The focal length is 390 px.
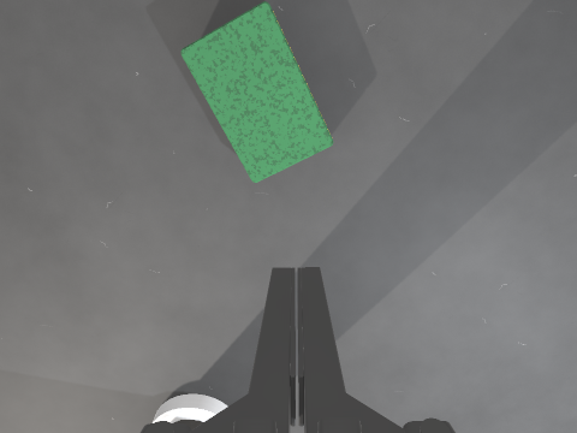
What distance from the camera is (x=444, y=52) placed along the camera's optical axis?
274 millimetres

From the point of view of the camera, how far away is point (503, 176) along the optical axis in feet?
0.999

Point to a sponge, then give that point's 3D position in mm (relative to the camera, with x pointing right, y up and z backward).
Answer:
(257, 93), at (-20, 82, -258)

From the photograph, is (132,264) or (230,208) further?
(132,264)

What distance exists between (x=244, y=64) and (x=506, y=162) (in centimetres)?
21.4

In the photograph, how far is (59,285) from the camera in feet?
1.162

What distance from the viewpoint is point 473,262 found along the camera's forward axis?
13.09 inches

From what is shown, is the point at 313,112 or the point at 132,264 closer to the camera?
the point at 313,112

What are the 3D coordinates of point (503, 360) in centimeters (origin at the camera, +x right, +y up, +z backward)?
(20.7, -13.8, -36.8)

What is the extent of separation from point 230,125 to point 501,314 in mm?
292

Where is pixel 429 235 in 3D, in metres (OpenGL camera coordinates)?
(0.119, -0.016, -0.325)

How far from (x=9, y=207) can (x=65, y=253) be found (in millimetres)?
57

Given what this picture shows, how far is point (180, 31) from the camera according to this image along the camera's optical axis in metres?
0.276

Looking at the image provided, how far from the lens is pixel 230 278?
346 mm

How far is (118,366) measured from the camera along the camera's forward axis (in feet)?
1.263

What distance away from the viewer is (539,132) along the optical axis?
0.957 ft

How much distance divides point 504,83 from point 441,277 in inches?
6.43
